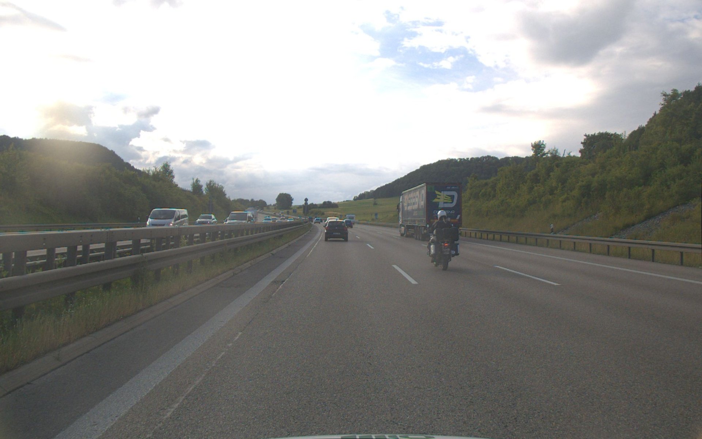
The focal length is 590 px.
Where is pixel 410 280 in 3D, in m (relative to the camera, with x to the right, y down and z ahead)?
(1.36, 1.55, 14.85)

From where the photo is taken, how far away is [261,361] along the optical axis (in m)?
6.36

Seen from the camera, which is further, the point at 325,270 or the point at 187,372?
the point at 325,270

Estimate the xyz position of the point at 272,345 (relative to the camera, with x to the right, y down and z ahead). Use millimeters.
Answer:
(-1025, 1508, 7193)

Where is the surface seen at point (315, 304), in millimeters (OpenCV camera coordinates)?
(-756, 1546, 10837)

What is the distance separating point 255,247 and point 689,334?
1860cm

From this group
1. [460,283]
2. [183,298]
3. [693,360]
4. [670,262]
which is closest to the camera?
[693,360]

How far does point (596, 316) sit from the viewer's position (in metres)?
9.48

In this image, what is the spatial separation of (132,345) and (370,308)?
14.1 ft

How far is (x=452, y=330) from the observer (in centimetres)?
831

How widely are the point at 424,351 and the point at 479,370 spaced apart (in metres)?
1.06

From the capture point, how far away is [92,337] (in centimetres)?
699

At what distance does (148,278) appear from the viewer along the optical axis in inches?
463

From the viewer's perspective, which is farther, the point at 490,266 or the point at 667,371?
the point at 490,266

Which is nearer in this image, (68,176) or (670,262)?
(670,262)

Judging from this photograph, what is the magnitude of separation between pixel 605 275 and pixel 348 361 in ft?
40.3

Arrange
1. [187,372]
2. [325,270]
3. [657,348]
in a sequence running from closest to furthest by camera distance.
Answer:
[187,372] → [657,348] → [325,270]

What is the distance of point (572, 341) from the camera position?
24.6 ft

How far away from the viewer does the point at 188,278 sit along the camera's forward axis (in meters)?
12.3

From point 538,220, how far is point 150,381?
5114 centimetres

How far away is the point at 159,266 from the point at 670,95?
52.9 m

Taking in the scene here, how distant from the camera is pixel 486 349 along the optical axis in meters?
7.02

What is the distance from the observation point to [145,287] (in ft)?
31.5
